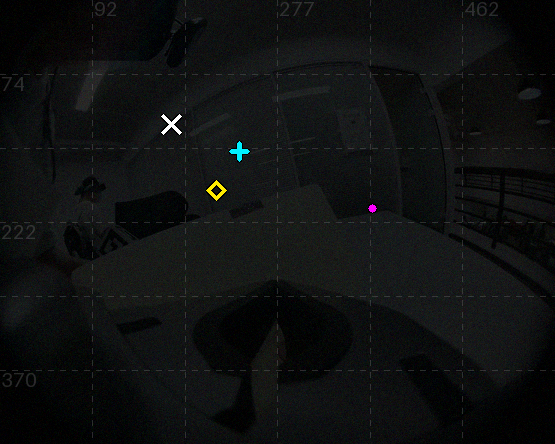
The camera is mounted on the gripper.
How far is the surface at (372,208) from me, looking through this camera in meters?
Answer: 1.17 metres
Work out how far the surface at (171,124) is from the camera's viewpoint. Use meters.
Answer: 1.30 metres
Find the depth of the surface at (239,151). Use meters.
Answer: 1.26 metres
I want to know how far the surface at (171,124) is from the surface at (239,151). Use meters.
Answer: 1.26 metres
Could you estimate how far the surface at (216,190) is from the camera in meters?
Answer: 1.42 metres
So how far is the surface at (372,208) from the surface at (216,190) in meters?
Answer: 1.70 metres
